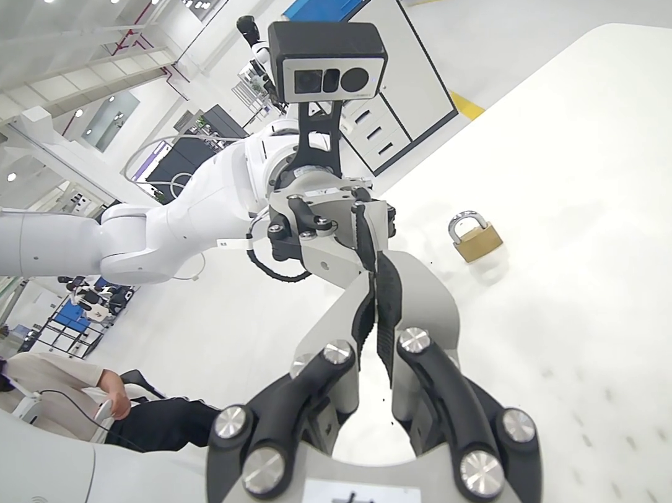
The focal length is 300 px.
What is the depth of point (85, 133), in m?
4.981
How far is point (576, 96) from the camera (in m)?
0.369
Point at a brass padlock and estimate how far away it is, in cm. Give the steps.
Position in the image: (479, 240)
Edges: (454, 246), (488, 224)
Apparent span = sqrt((488 - 454)^2 + (246 - 224)^2) = 40 px
Real span: about 4.0 cm
Depth = focal length * real span / apparent span = 300 * 4.0 / 40 = 30.0 cm
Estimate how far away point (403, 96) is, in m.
2.081
